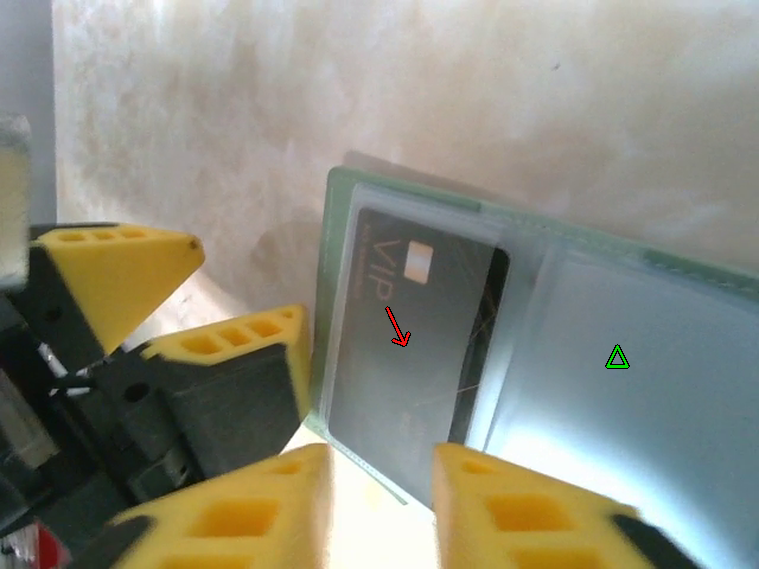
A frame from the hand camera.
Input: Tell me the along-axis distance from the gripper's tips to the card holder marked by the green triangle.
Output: 0.7 inches.
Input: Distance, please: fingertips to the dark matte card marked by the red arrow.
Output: 2.2 inches.
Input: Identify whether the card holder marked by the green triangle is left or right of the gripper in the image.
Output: Right.
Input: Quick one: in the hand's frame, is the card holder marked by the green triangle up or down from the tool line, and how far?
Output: 0.5 inches up.
